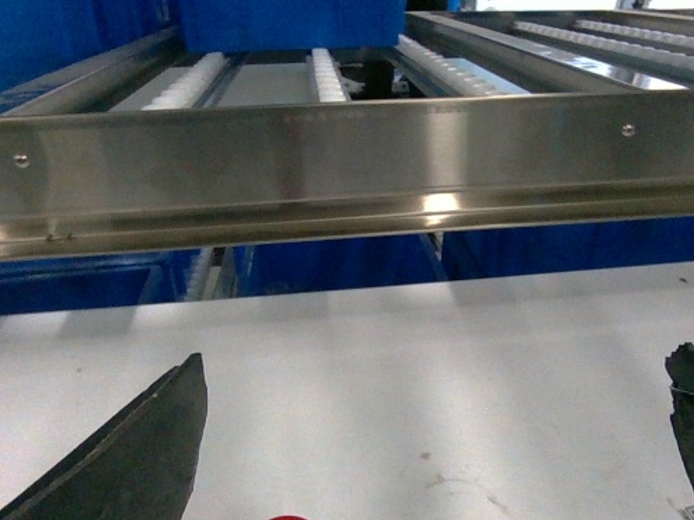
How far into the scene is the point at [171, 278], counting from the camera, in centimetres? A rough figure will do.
107
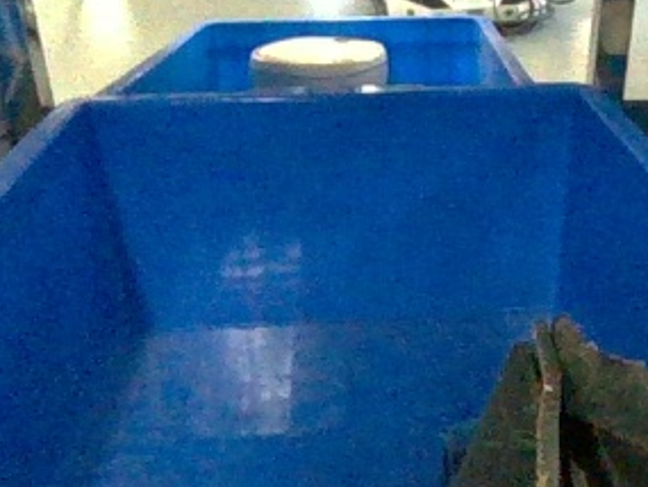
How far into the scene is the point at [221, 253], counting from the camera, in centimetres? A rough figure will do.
65
